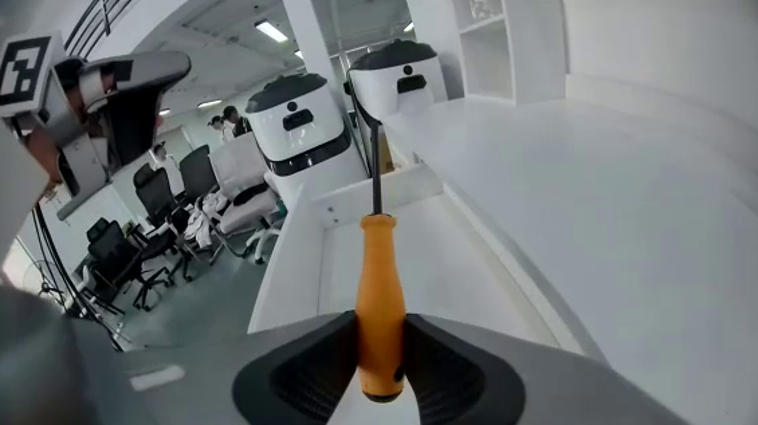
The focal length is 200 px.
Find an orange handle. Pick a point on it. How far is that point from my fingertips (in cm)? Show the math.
Where the fingertips would meet: at (367, 311), depth ≈ 10.7 cm
Orange handle: at (379, 309), depth ≈ 9.9 cm
Forward = object depth - fingertip depth = 9.9 - 10.7 = -0.8 cm
Right of the fingertips ≈ 0.6 cm
Down from the fingertips ≈ -0.5 cm
Total distance = √(forward² + right² + down²) = √((-0.8)² + 0.6² + (-0.5)²) = 1.1 cm
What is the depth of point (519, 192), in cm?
19.1
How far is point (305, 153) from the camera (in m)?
1.064
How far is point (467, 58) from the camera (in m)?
0.581
